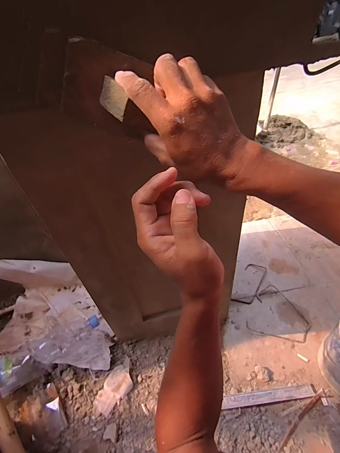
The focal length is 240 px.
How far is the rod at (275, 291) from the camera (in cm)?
82.2
